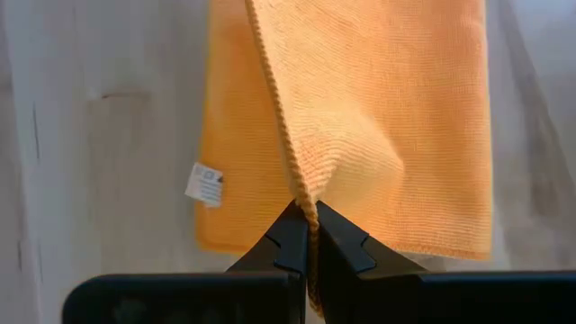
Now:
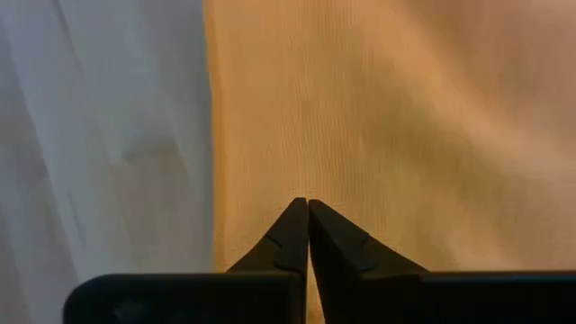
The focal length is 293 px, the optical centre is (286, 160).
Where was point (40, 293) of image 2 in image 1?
out of view
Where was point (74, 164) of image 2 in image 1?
[47, 88]
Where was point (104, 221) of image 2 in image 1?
[67, 142]
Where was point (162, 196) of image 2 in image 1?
[130, 132]
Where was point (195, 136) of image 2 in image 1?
[169, 95]
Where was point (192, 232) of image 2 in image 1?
[149, 163]
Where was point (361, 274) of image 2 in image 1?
on the gripper
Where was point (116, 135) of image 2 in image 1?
[98, 76]
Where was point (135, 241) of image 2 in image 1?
[95, 162]
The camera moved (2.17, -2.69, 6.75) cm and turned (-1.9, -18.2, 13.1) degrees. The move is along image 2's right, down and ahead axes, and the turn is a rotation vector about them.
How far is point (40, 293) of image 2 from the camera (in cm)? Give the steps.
Match in image 1: out of view, so can't triangulate
Depth by eye ≈ 17.2 cm
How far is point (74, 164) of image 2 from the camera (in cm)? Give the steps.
Match in image 1: (47, 88)
Lens distortion: small
Corrected for the turn = (47, 88) rotated by (1.9, 18.2, -13.1) degrees = (163, 128)
Shift in x = 163 - 74 = 89 px
Pixels from centre = 163 - 286 = -123 px
Depth = (focal length × move right - pixels from centre × move ahead) / shift = (293 × 2.17 - (-123) × 6.75) / 89 = (635.81 - (-830.25)) / 89 = 1466.06 / 89 = 16.5 cm
